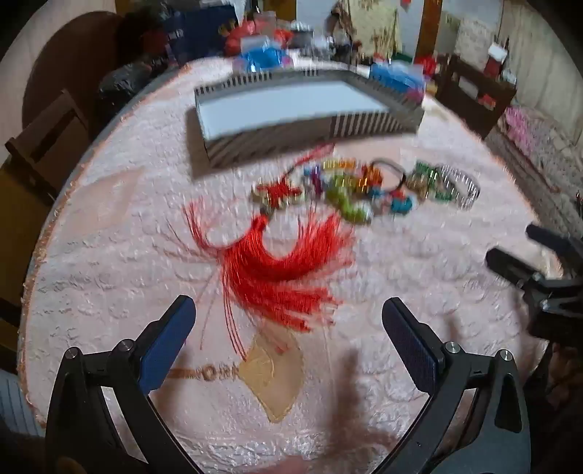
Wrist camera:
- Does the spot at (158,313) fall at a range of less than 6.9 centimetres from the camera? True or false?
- false
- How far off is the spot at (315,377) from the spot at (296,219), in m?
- about 0.129 metres
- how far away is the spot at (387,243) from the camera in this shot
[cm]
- about 18.3 centimetres
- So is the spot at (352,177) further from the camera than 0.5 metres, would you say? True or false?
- false
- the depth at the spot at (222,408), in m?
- about 0.116 metres
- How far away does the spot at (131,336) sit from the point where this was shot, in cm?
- about 13.7 centimetres
